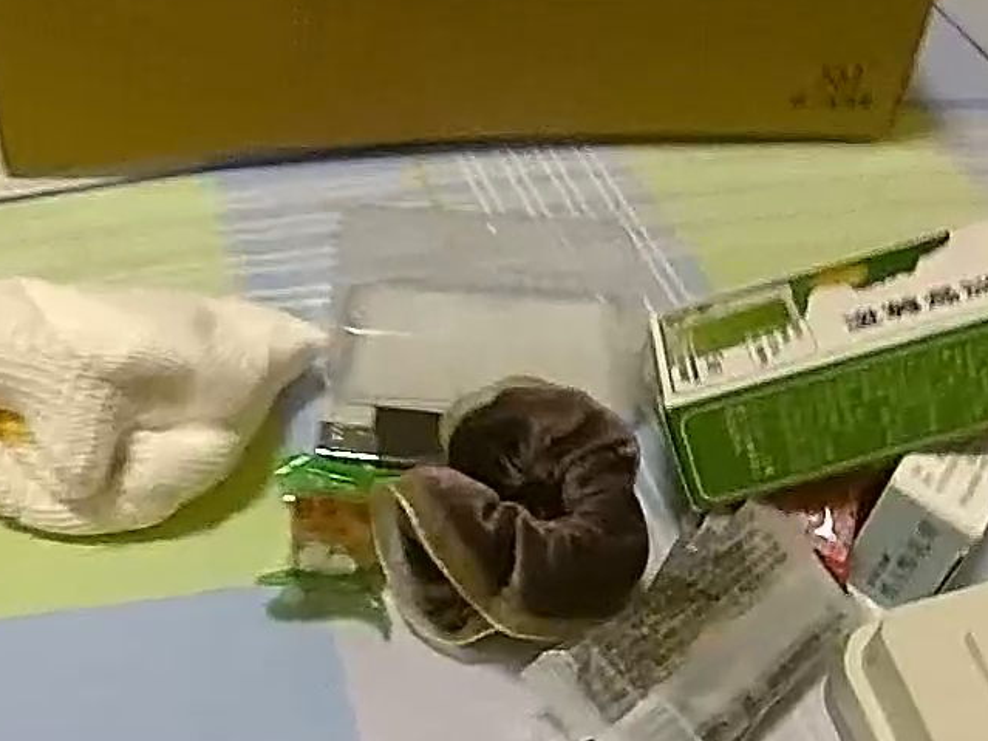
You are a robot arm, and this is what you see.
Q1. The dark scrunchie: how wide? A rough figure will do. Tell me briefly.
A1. Just about 6 centimeters.

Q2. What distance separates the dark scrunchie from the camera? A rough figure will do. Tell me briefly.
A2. 24 centimeters, roughly.

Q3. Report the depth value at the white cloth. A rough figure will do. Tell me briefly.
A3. I'd estimate 25 centimeters.

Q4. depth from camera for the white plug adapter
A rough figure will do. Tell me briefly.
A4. Somewhere near 22 centimeters.

